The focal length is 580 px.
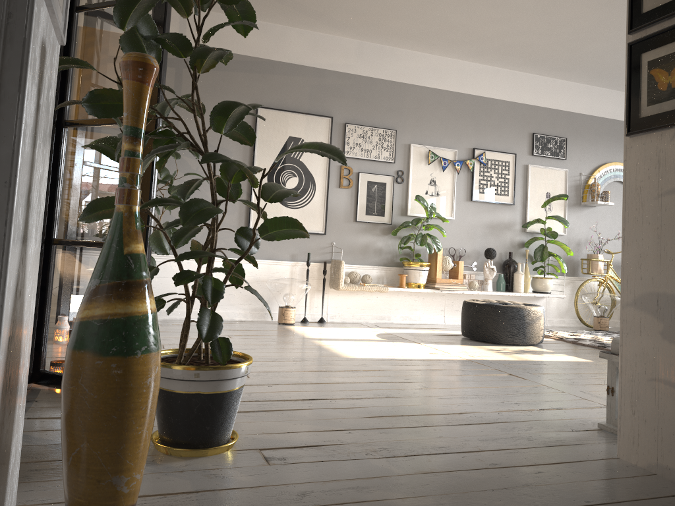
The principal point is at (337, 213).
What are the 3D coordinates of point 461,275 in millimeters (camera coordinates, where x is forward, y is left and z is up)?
(6247, -1331, -663)

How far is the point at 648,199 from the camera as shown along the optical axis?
2.08 meters

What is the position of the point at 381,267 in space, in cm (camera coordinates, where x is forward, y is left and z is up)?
(619, -47, -57)

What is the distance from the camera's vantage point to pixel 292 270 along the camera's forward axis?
19.3ft

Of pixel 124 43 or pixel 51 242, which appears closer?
pixel 124 43

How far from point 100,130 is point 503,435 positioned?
2163mm

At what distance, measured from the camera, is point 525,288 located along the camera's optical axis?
6550 mm

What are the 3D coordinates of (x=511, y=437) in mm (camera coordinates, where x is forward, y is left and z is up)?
(2280, -679, -876)

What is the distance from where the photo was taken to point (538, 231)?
22.7ft

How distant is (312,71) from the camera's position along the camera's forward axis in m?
6.06

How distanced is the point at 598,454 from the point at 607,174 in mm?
5862

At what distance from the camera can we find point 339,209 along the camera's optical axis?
6.09 metres

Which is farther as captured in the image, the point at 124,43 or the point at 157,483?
the point at 124,43

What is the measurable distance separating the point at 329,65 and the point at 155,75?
4.88 meters

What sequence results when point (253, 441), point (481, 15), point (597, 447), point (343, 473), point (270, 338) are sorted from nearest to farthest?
point (343, 473) < point (253, 441) < point (597, 447) < point (270, 338) < point (481, 15)

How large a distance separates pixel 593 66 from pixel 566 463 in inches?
223

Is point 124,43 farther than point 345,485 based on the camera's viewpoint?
Yes

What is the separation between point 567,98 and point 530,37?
1.60 meters

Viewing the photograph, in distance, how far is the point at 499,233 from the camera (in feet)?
22.1

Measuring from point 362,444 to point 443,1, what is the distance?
423 centimetres

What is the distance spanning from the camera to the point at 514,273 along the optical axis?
651 centimetres

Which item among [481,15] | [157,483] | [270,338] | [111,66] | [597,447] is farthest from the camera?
[481,15]

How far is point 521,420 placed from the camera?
254cm
